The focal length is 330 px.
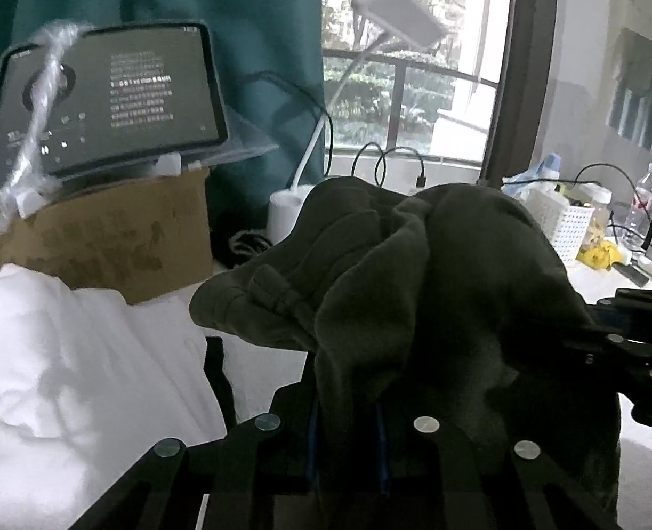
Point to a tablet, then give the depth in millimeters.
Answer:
(111, 105), 225 millimeters

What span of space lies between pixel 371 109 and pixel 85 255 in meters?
1.964

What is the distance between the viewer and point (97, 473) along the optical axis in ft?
0.421

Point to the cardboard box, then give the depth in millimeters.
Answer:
[84, 244], 234 millimeters

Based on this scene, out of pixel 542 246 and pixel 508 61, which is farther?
pixel 508 61

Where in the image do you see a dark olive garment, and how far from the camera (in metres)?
[431,287], 0.129 metres

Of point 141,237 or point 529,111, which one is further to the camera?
point 529,111

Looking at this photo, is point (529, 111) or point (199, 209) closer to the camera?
point (199, 209)

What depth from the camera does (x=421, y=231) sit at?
0.407ft

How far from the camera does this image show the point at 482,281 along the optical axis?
0.126 m

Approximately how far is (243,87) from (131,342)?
28.5 cm

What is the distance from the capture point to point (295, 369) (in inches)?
10.41

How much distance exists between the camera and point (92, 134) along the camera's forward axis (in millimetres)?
215

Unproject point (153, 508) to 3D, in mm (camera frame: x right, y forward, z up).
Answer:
(-38, 48, -51)

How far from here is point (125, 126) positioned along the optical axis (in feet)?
0.767

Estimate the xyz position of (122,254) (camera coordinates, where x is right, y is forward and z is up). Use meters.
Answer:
(-0.192, 0.266, 0.011)

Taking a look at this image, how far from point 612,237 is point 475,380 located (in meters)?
0.671

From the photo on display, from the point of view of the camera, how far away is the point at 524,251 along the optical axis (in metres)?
0.125

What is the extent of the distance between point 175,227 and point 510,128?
0.569m

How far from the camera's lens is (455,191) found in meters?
0.153
